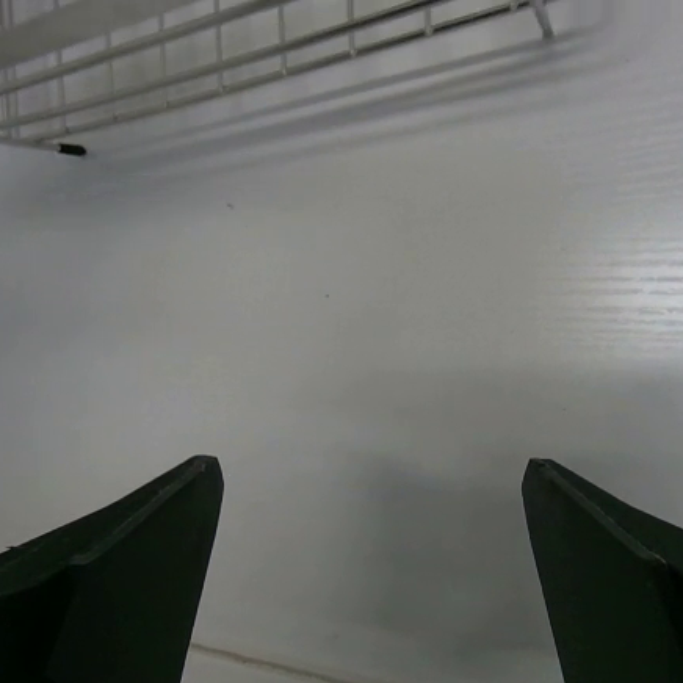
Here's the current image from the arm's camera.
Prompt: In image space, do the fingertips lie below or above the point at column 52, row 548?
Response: Above.

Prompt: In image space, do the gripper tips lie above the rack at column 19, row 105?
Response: No.

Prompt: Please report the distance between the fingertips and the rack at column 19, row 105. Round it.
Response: 31 centimeters.

